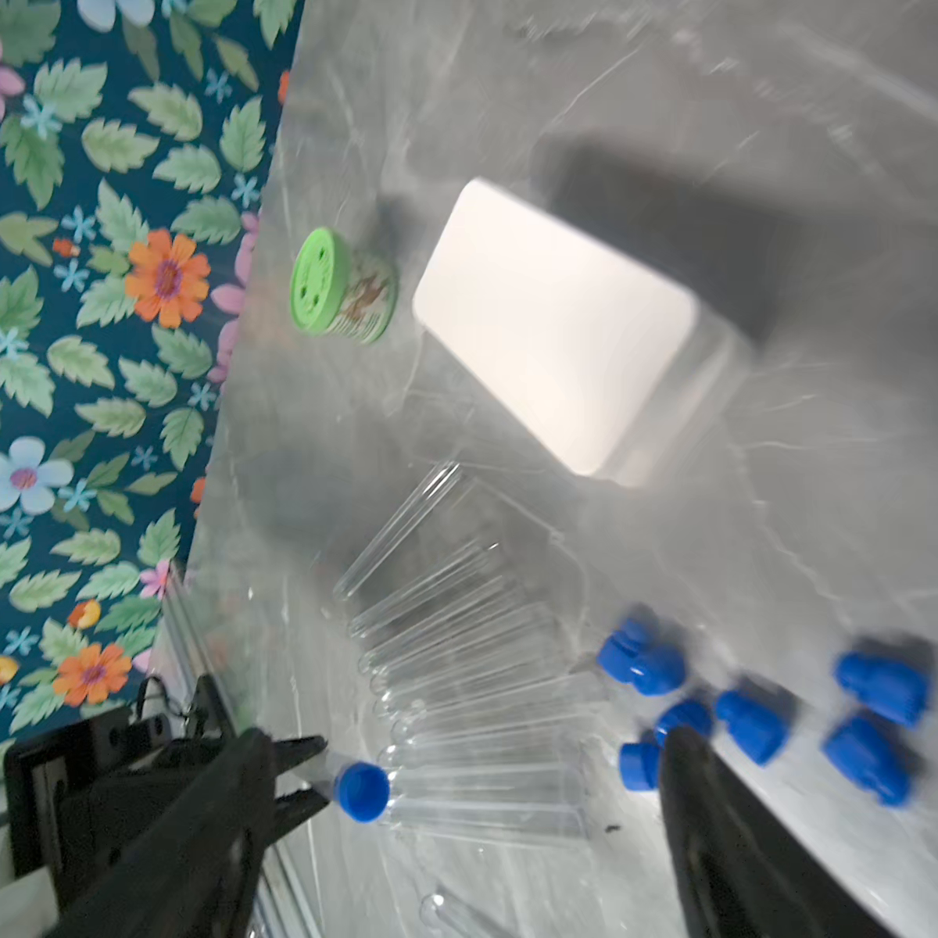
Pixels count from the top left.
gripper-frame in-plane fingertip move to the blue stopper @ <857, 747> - right 11.5 cm, down 4.9 cm
